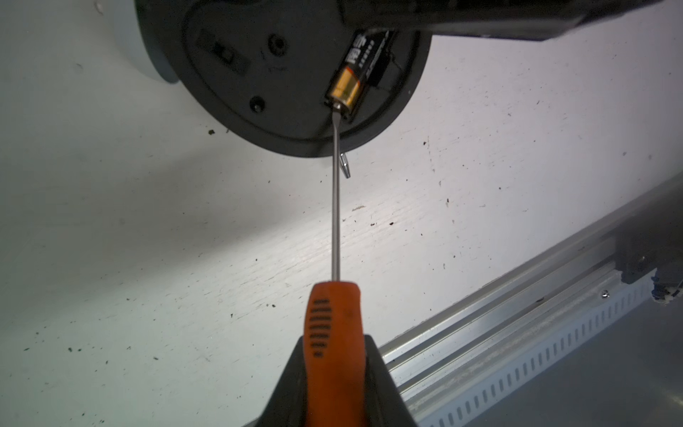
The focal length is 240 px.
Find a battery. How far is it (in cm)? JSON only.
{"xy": [371, 43], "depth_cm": 10.4}
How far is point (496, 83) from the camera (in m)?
0.189
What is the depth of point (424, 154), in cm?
18.4
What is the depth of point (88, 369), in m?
0.151
